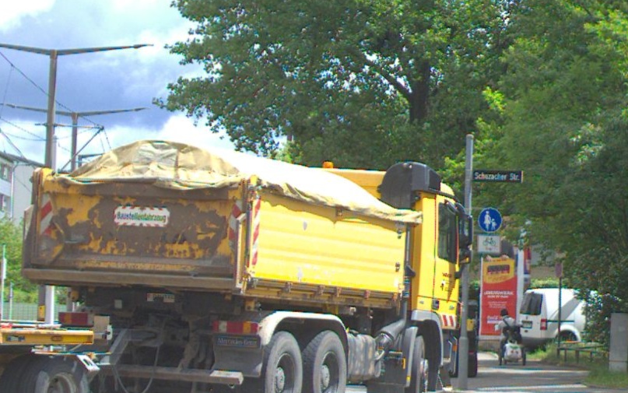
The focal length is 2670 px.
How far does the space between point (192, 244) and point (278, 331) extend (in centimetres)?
137

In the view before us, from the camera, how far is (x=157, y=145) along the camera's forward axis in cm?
2885

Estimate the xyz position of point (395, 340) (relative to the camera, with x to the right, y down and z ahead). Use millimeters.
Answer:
(987, 1723, 32153)

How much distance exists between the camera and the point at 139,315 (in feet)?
95.5

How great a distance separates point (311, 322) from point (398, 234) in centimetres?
171

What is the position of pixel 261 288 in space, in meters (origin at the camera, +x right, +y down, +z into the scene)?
(-0.55, 0.96, 28.23)

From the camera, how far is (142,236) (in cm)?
2854

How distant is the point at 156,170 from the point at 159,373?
2.16 meters

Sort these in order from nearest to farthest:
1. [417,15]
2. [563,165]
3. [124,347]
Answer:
1. [124,347]
2. [563,165]
3. [417,15]

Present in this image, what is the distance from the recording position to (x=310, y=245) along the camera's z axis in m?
29.3

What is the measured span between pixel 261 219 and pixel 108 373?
2.46 metres

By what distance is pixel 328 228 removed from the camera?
29.7 meters

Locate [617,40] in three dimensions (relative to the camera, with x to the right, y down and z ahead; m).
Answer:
(5.97, -3.04, 52.47)

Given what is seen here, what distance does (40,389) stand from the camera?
84.6 ft

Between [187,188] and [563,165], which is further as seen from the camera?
[563,165]

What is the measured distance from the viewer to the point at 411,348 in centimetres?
3288

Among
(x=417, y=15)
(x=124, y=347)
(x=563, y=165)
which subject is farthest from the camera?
(x=417, y=15)

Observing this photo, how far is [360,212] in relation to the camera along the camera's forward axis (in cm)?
3053

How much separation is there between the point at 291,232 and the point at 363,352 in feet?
9.63

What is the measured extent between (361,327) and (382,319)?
14.9 inches

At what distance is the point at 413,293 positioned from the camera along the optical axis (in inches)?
1266
